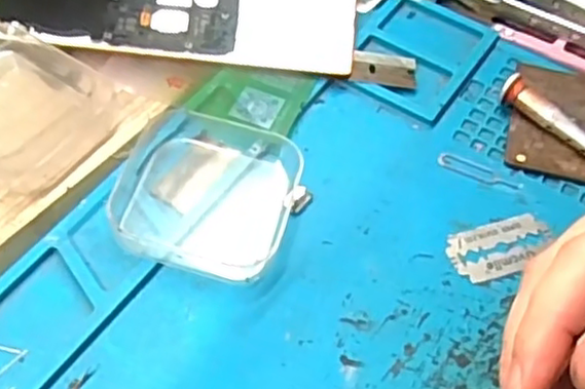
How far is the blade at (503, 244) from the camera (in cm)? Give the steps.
Edge pixels: (450, 262), (550, 231)
Actual size ≈ 3.9 cm
Size in the image = √((550 − 450)² + (262 − 231)²) = 105 px
Focal length ≈ 700 px
Distance = focal length × actual size / size in the image = 700 × 3.9 / 105 = 26.0 cm
